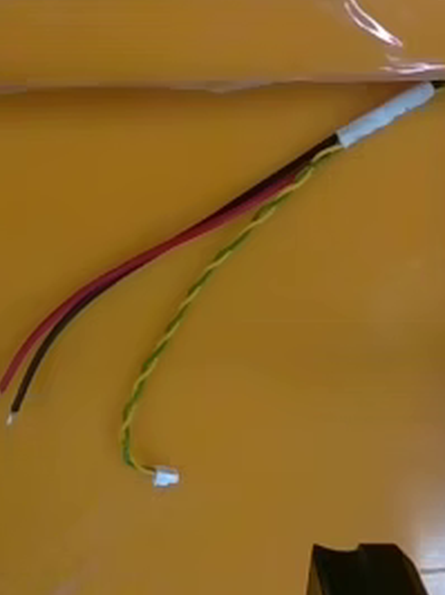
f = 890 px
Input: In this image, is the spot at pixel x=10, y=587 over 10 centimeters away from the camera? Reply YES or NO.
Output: YES
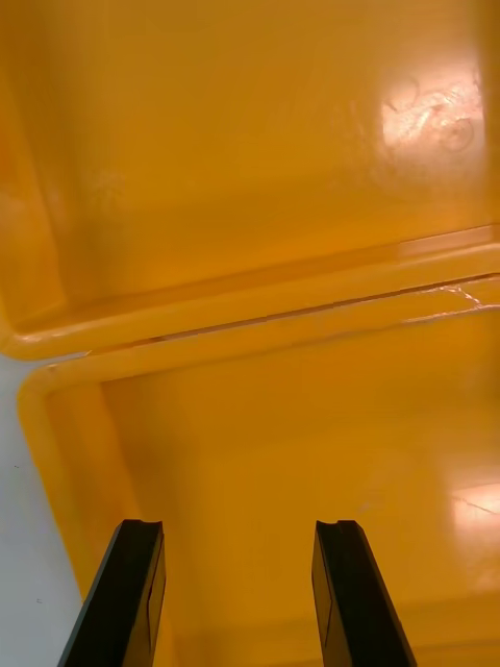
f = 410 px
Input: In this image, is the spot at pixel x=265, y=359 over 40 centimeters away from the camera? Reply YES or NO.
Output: NO
